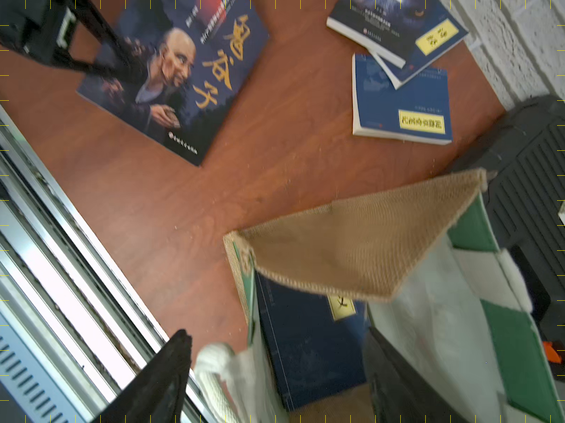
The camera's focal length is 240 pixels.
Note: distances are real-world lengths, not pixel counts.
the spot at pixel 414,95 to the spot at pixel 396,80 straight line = 42 mm
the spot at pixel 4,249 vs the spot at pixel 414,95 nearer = the spot at pixel 4,249
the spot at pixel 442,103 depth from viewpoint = 422 mm
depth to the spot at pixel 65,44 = 211 mm
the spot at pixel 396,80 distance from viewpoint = 400 mm
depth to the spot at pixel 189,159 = 327 mm
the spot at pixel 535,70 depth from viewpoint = 407 mm
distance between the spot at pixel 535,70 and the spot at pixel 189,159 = 590 mm
